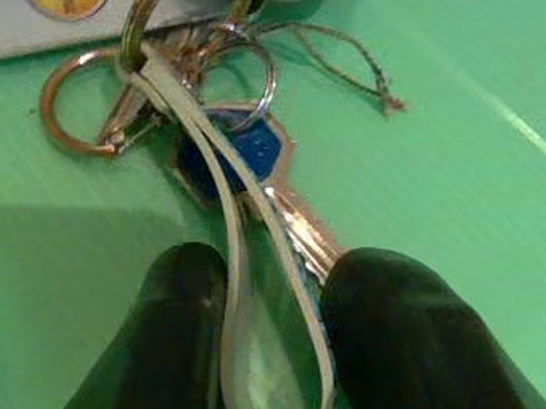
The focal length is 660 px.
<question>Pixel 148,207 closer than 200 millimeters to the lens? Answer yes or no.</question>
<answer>Yes</answer>
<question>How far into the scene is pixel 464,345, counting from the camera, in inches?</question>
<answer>About 2.9 inches</answer>
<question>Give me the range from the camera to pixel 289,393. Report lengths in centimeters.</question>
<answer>About 9.7 centimeters</answer>
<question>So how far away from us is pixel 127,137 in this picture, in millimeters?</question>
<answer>About 114 millimeters</answer>
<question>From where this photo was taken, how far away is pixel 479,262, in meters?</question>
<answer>About 0.115 meters</answer>
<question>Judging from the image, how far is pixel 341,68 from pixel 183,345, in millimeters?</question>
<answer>About 72 millimeters</answer>
